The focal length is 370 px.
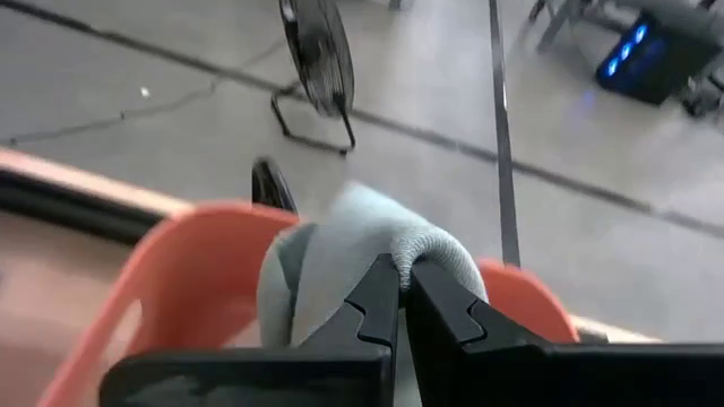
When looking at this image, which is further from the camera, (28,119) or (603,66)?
(603,66)

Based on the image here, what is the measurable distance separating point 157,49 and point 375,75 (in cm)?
105.7

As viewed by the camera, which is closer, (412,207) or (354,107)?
(412,207)

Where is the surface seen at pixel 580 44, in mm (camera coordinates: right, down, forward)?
(1680, -1272, 2896)

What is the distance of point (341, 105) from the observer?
1.337 m

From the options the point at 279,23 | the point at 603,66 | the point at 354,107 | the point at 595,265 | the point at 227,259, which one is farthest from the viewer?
the point at 603,66

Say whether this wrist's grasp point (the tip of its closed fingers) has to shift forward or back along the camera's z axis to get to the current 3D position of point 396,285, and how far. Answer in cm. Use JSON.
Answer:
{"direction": "back", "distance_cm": 2.7}

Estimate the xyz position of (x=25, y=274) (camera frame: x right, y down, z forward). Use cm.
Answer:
(-19.6, 4.0, 20.6)

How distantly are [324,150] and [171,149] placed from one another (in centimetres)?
57.6

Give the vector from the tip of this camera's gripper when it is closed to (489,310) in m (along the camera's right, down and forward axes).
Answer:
(0.012, 0.002, -0.040)

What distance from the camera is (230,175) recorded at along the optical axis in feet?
4.397

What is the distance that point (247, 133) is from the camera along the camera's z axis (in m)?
1.491

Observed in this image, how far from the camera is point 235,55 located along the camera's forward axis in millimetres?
1806

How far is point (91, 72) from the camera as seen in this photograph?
148.9 centimetres

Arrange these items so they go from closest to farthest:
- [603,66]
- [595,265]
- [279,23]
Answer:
[595,265], [279,23], [603,66]

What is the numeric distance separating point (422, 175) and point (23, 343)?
1.477 m

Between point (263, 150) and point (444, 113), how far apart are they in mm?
975

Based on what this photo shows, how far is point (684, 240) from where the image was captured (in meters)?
1.763

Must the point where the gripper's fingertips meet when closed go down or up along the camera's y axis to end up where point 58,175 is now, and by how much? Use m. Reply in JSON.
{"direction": "up", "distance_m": 0.037}

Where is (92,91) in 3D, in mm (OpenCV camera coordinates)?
(-1094, -446, 1430)

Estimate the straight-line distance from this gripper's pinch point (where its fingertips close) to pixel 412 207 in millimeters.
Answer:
1367

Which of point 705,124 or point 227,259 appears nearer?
point 227,259

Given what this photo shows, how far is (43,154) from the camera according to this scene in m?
1.205

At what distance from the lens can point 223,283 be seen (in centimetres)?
19.6

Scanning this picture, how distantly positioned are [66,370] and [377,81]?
197.3cm

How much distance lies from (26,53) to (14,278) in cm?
185.3

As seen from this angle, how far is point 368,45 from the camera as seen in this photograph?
7.114 ft
